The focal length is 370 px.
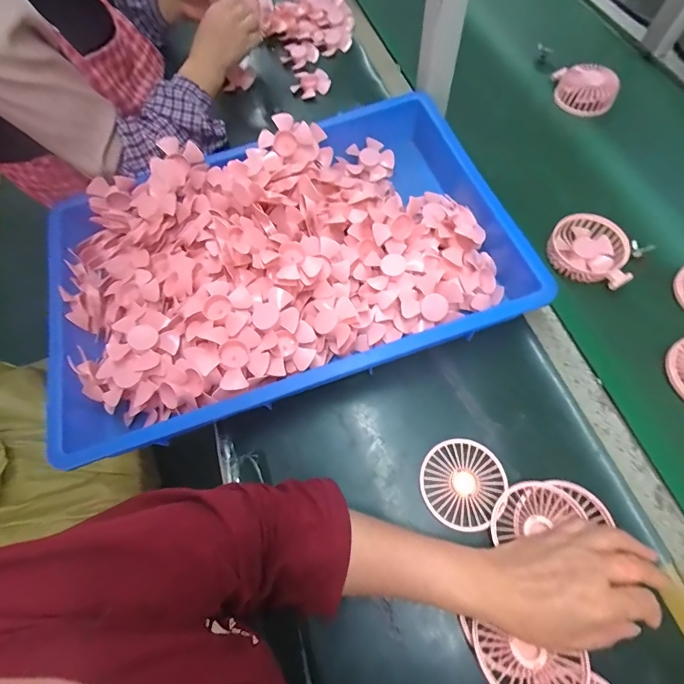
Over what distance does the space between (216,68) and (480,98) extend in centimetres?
46.9

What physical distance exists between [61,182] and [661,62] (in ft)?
3.69

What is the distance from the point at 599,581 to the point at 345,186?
0.50m

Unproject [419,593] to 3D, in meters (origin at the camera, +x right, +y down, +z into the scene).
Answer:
(0.067, 0.215, 0.325)

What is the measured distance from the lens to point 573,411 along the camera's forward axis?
40.7cm

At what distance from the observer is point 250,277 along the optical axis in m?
0.46

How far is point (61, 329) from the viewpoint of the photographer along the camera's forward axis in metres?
0.46

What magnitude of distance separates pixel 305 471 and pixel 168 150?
0.47m

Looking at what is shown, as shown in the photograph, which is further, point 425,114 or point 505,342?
point 425,114

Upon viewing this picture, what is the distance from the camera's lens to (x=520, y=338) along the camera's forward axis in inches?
17.37

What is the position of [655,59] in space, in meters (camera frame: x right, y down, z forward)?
(0.549, -0.494, 0.640)

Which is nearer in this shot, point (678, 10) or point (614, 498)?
point (614, 498)

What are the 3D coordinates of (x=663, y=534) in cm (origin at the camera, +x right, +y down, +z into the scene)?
(31.3, 18.7, 36.8)

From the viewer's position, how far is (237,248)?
446mm

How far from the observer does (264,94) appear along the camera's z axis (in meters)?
0.67

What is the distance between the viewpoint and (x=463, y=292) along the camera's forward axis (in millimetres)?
439

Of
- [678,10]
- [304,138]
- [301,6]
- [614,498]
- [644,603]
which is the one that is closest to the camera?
[644,603]

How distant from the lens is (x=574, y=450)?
0.40 meters

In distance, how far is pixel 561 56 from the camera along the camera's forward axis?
65.8 centimetres

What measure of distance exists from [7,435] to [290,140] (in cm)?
95.8

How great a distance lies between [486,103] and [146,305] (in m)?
0.68

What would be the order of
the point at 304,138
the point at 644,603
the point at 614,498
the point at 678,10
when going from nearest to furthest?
the point at 644,603
the point at 614,498
the point at 304,138
the point at 678,10
